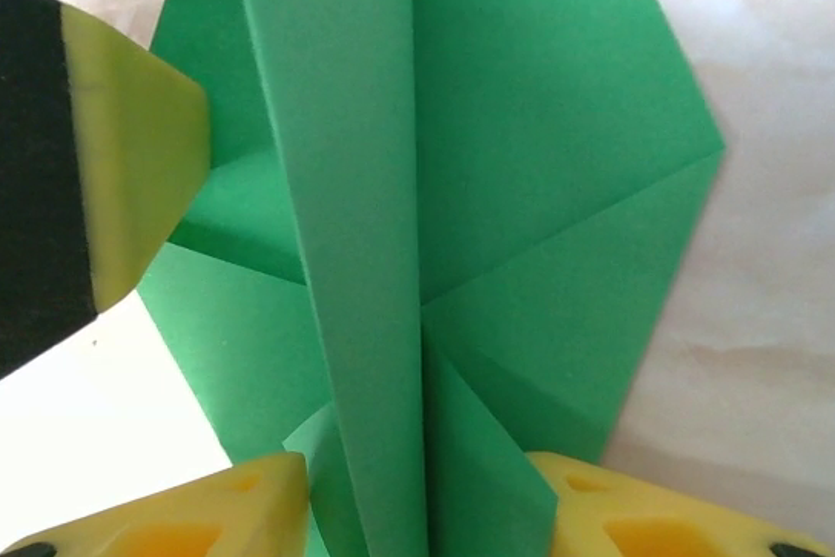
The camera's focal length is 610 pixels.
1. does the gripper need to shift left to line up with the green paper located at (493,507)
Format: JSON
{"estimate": false}
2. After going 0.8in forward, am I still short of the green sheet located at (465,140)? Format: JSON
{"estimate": true}
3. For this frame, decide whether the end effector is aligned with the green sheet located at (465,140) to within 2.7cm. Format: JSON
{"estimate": false}
